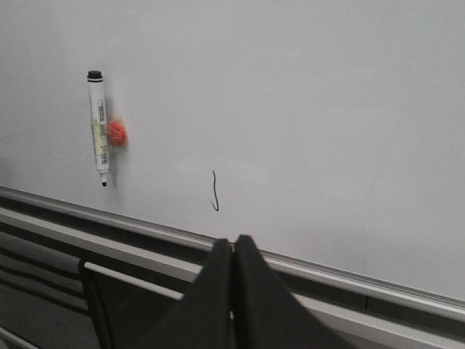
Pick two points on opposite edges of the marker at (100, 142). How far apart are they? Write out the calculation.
Physical size ≈ 13.5 cm
Edges: (94, 70), (104, 186)
Size in the image = √((104 − 94)² + (186 − 70)²) = 116 px
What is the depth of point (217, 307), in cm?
7.4
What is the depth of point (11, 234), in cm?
64.0
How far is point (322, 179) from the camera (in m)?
0.319
